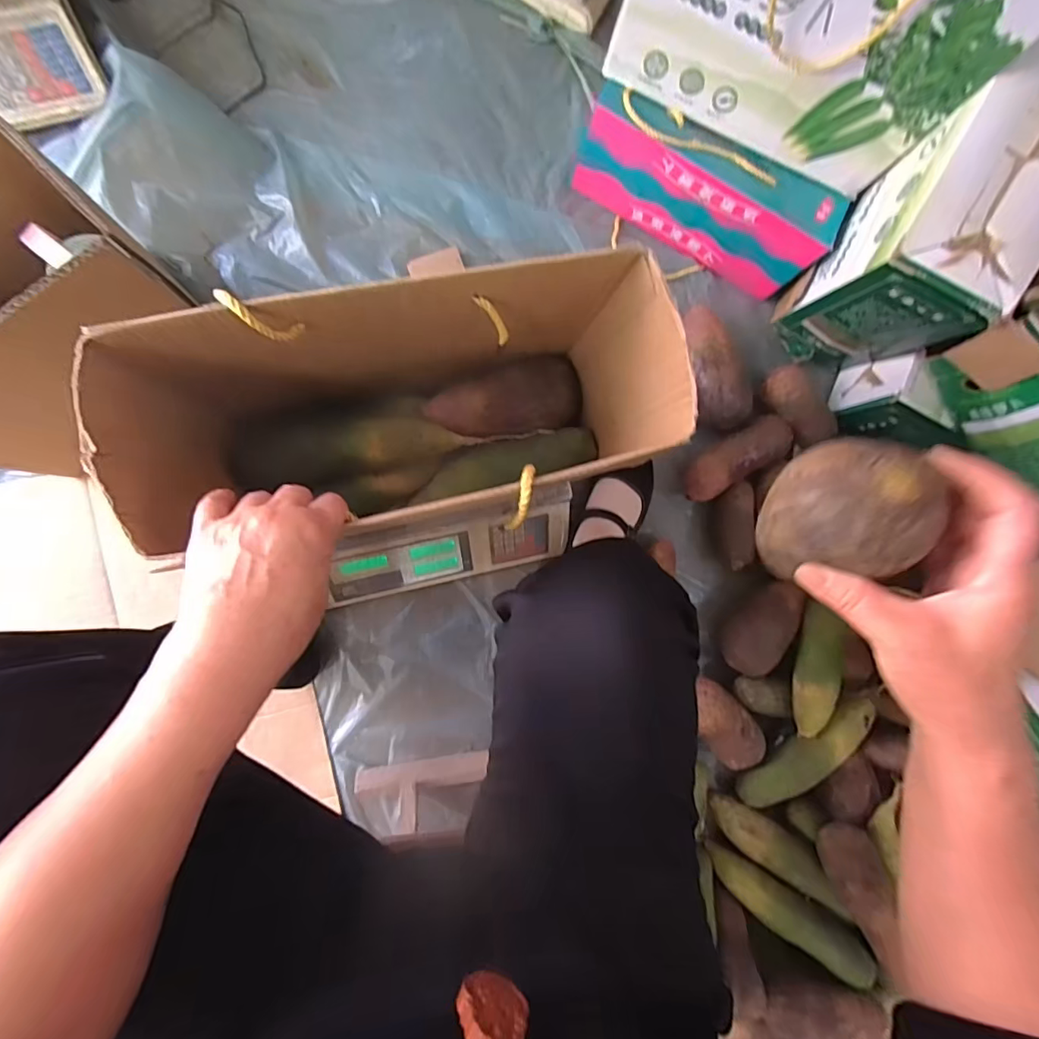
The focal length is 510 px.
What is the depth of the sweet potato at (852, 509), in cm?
26.3
